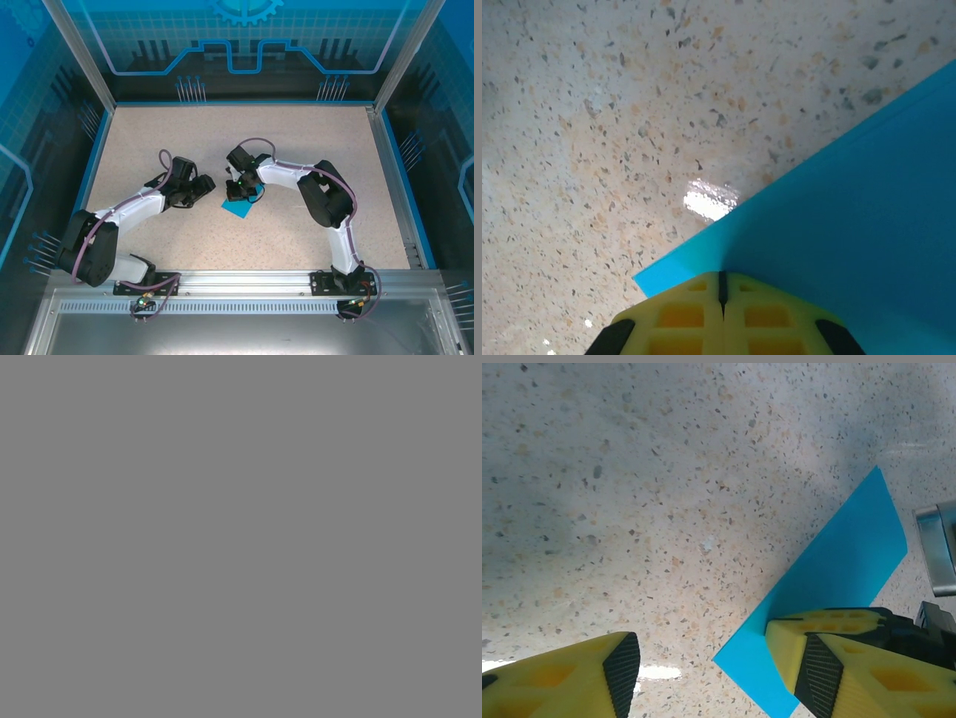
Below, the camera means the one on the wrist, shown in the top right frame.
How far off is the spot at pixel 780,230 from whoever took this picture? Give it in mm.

around 80 millimeters

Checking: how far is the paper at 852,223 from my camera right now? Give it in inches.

around 2.8 inches

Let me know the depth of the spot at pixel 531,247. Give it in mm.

around 144 millimeters

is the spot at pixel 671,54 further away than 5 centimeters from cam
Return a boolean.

true

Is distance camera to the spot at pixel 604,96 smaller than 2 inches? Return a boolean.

false

